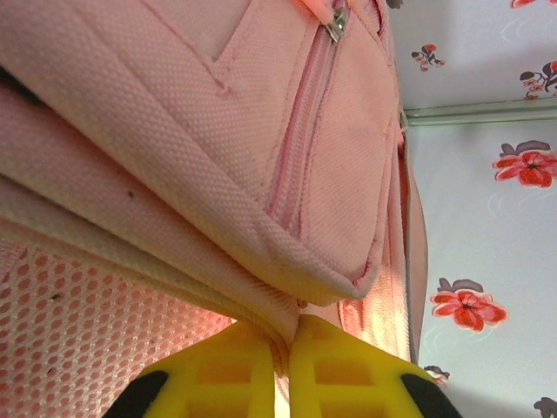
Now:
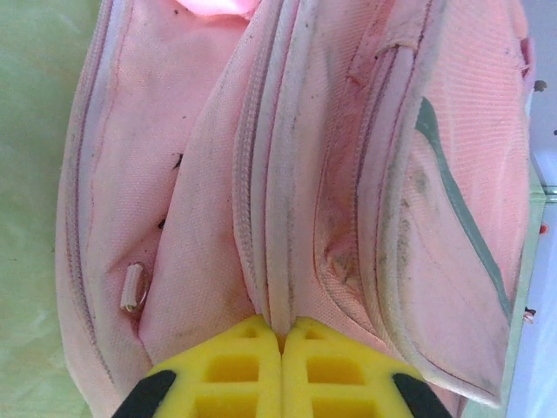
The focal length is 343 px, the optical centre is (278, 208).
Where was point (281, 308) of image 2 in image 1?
moved
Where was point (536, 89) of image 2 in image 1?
[392, 5]
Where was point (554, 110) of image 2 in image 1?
[410, 29]
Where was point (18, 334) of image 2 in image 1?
out of view
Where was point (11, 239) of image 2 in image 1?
out of view
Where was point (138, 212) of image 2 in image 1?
out of view
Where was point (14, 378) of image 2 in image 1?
out of view
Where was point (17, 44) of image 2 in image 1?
out of view
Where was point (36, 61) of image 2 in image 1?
out of view
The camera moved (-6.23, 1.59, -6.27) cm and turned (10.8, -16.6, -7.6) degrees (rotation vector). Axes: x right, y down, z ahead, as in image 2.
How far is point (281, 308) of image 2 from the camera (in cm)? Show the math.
In image 1: it moved, so can't triangulate
Estimated depth ≈ 8.4 cm
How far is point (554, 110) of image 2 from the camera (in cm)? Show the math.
In image 1: (410, 29)
Lens distortion: small
Without the rotation = (410, 29) rotated by (-10.8, 16.6, 7.6) degrees = (548, 108)
Disparity in x = 548 - 554 = -6 px, too small to triangulate
Estimated depth ≈ 50.0 cm
